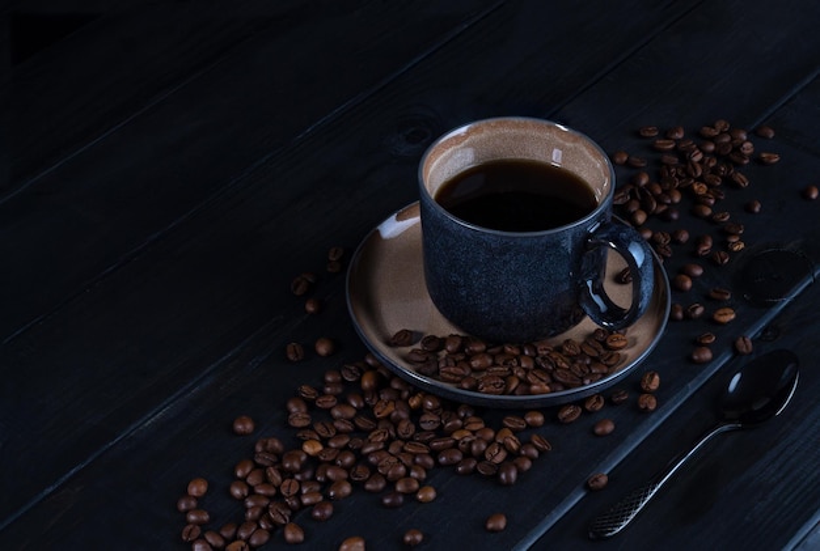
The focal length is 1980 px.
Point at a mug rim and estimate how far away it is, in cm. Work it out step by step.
Location: (501, 232)
Opposite edges: (417, 172), (613, 182)
Size in pixels = √((613 − 417)² + (182 − 172)²) = 196 px
Physical size ≈ 8.5 cm
Distance from the camera = focal length × physical size / size in pixels = 1980 × 8.5 / 196 = 85.9 cm
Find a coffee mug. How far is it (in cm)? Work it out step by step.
Location: (524, 232)
Opposite edges: (440, 138), (613, 329)
Size in pixels = √((613 − 440)² + (329 − 138)²) = 258 px
Physical size ≈ 11.5 cm
Distance from the camera = focal length × physical size / size in pixels = 1980 × 11.5 / 258 = 88.3 cm
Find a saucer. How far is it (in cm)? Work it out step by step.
Location: (413, 310)
Opposite edges: (347, 289), (651, 350)
Size in pixels = √((651 − 347)² + (350 − 289)²) = 310 px
Physical size ≈ 14.3 cm
Distance from the camera = focal length × physical size / size in pixels = 1980 × 14.3 / 310 = 91.3 cm
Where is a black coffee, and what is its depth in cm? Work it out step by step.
Location: (516, 195)
Opposite edges: (436, 194), (595, 199)
Size in pixels = √((595 − 436)² + (199 − 194)²) = 159 px
Physical size ≈ 7.2 cm
Distance from the camera = focal length × physical size / size in pixels = 1980 × 7.2 / 159 = 89.7 cm
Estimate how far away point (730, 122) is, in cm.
103.8
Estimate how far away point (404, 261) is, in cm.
93.6
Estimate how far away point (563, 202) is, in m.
0.895
